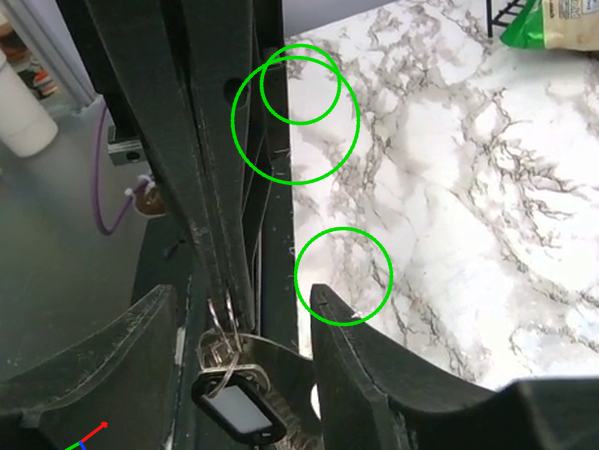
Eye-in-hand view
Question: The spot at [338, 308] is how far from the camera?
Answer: That's 121 mm.

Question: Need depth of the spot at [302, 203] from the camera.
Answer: Approximately 493 mm.

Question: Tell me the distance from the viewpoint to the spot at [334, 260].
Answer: I'd estimate 436 mm.

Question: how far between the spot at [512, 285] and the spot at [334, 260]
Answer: That's roughly 139 mm.

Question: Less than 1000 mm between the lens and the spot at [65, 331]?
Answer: Yes

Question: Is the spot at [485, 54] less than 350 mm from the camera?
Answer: No

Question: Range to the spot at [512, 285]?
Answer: 373 mm, roughly.

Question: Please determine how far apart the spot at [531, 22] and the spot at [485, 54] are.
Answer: Roughly 80 mm.

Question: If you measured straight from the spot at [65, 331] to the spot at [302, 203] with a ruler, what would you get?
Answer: The distance is about 261 mm.

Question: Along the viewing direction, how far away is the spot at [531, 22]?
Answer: I'd estimate 476 mm.

